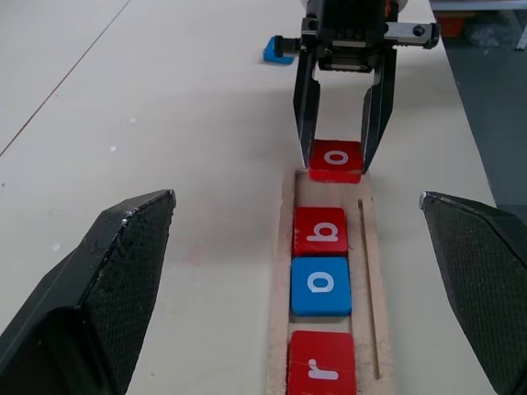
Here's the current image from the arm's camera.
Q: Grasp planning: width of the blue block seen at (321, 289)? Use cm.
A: 3.0 centimetres
